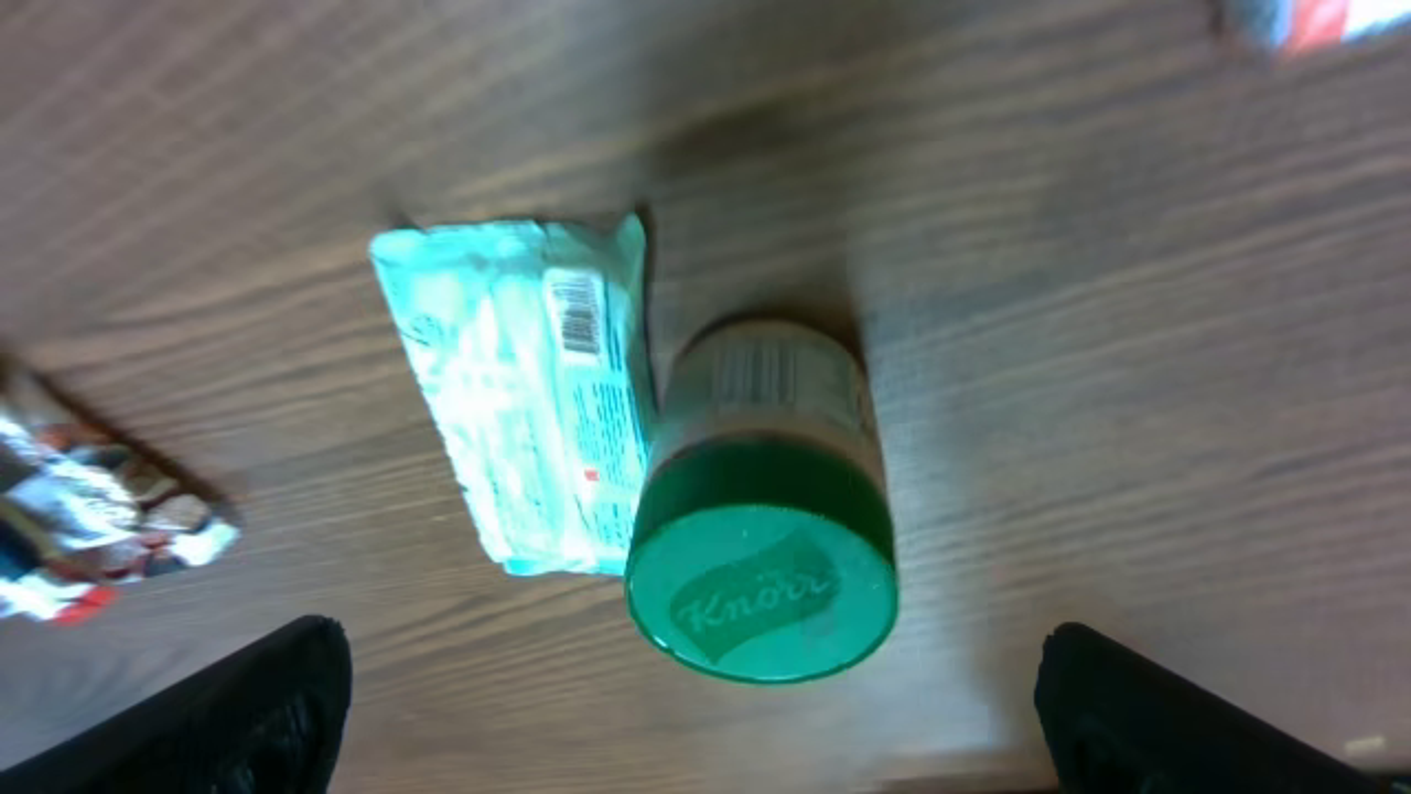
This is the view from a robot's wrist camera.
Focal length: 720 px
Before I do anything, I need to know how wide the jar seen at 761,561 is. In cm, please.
5.8 centimeters
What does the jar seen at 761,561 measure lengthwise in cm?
10.0 centimeters
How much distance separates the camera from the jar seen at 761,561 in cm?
16.1 centimeters
